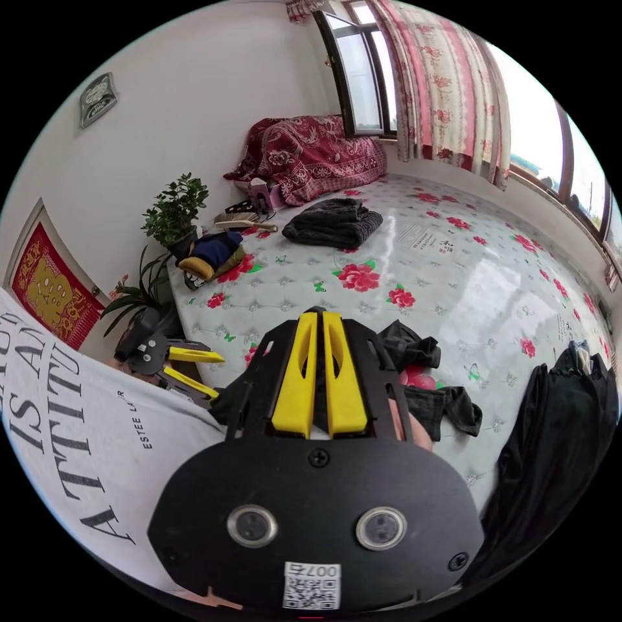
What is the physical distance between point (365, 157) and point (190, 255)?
176.3 cm

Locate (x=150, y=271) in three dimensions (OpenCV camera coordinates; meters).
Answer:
(-1.294, -0.371, 1.091)

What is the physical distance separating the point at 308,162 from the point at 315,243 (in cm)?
83.9

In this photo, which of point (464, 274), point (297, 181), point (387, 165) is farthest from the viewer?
point (387, 165)

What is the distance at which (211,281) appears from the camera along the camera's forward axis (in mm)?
844

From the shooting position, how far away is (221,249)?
751 millimetres

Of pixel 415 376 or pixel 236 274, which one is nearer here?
pixel 415 376

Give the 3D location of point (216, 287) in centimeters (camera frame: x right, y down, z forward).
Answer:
(-45.9, -14.5, 80.3)

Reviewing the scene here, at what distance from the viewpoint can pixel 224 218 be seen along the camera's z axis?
1149mm

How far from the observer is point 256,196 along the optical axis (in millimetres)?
1222

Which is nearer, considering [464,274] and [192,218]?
[464,274]

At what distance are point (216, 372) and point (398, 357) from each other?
558mm

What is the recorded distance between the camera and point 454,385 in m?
0.395

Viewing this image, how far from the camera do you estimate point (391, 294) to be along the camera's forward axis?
0.622 meters

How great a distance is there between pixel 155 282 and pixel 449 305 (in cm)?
176.3

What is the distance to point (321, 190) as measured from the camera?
1275 mm

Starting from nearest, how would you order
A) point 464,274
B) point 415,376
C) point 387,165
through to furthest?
point 415,376 < point 464,274 < point 387,165

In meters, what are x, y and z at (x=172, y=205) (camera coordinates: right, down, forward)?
(-0.863, -0.692, 0.794)

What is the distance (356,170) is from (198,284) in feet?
5.315

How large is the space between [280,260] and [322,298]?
1.079 feet

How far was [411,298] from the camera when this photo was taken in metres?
0.597

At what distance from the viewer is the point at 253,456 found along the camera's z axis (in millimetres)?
45
